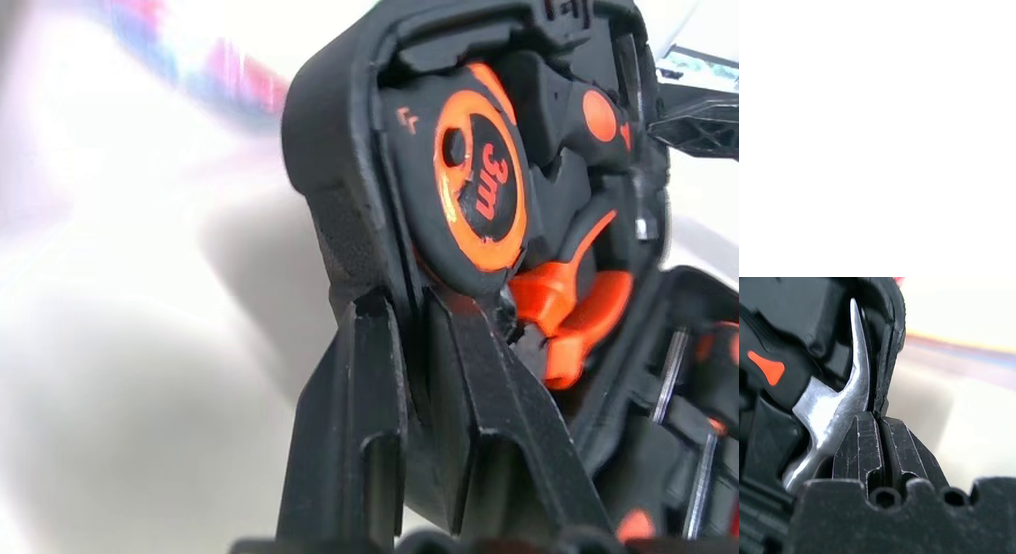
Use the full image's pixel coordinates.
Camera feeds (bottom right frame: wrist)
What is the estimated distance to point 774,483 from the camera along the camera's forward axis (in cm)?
14.3

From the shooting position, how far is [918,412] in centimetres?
20.3

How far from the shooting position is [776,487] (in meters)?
0.144

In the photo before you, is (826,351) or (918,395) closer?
(826,351)

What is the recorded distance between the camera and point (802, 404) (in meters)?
0.121

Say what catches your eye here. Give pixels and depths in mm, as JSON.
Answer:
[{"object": "hammer", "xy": [829, 412], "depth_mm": 120}]

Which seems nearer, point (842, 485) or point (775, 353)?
point (842, 485)

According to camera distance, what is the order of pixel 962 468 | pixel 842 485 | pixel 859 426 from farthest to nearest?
1. pixel 962 468
2. pixel 859 426
3. pixel 842 485

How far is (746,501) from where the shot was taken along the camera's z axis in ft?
0.462

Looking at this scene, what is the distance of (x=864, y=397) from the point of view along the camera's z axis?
11.8 centimetres

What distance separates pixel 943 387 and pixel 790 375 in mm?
149

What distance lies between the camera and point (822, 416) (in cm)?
12.1

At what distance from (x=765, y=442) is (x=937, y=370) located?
0.574ft

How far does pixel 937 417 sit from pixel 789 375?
0.130 meters

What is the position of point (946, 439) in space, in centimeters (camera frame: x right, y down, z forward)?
(5.5, 1.9, 18.8)

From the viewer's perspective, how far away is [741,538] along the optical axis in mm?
131

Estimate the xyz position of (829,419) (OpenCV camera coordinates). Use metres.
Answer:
(-0.025, 0.002, 0.121)

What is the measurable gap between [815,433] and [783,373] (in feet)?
0.118
